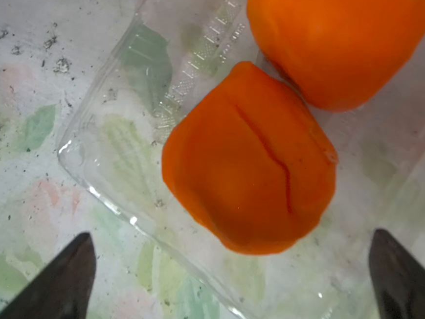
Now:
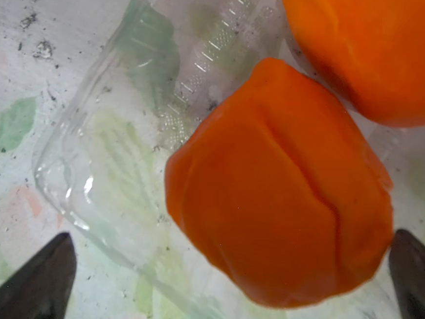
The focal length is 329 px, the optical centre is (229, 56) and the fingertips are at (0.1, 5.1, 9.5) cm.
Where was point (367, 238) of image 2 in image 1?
[313, 191]
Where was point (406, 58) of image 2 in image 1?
[328, 52]
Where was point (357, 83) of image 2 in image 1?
[296, 76]
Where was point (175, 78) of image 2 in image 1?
[168, 84]
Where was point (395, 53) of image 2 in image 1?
[319, 53]
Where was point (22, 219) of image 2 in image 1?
[43, 208]
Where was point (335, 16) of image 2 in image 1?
[276, 27]
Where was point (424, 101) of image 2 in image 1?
[346, 90]
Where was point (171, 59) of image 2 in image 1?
[164, 68]
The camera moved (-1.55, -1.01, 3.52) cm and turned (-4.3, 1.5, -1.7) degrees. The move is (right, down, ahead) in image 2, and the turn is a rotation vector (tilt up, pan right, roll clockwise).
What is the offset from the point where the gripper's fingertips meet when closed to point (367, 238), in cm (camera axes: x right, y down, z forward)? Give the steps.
In image 1: (313, 191)
Lens distortion: small
Corrected for the turn = (313, 191) rotated by (4.3, -1.5, 1.7) degrees = (298, 164)
Disparity in y = 164 - 238 = -74 px
Pixels from centre = 164 - 56 = 108 px
Depth = (focal length × move down - pixels from centre × move ahead) / disparity = (329 × (-1.01) - 108 × 3.52) / (-74) = (-332.29 - 380.16) / (-74) = -712.45 / (-74) = 9.6 cm
Right of the camera ≈ 4.0 cm
Down from the camera ≈ 4.9 cm
From the fingertips = (right, down, depth) - fingertips = (4.0, 4.9, 9.6) - (0.1, 5.1, 9.5) = (3.9, -0.2, 0.1) cm
Between the fingers? maybe
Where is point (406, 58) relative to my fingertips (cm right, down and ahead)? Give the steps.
In image 1: (328, 52)
Lens distortion: small
Corrected for the turn = (328, 52) rotated by (4.3, -1.5, 1.7) degrees = (319, 30)
Disparity in x = 319 - 406 = -87 px
Pixels from centre = 319 - 229 = 90 px
Depth = (focal length × move right - pixels from centre × move ahead) / disparity = (329 × (-1.55) - 90 × 3.52) / (-87) = (-509.95 - 316.8) / (-87) = -826.75 / (-87) = 9.5 cm
Right of the camera = (x - centre x) × depth / focal length = (406 - 229) × 9.5 / 329 = 5.1 cm
Down from the camera = (y - centre y) × depth / focal length = (58 - 56) × 9.5 / 329 = 0.1 cm
From the fingertips = (right, down, depth) - fingertips = (5.1, 0.1, 9.5) - (0.1, 5.1, 9.5) = (5.0, -5.0, 0.0) cm
Between the fingers? no
